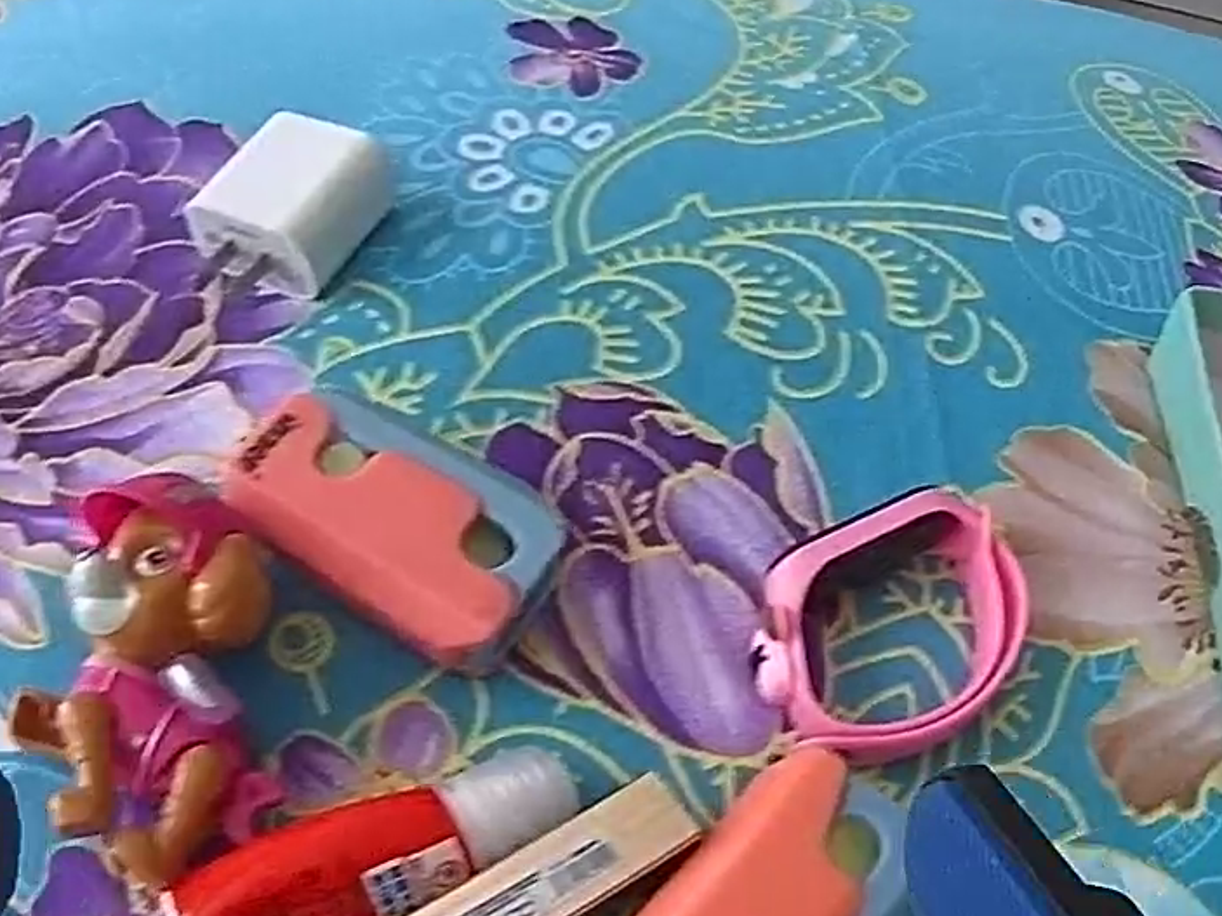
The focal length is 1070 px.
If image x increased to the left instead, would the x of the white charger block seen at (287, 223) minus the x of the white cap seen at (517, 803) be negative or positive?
Positive
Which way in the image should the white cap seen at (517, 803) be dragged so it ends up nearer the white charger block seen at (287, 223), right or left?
Left
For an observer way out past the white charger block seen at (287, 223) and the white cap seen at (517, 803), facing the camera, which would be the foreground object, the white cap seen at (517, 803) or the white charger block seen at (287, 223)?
The white charger block
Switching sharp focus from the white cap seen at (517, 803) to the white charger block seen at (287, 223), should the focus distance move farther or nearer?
Farther
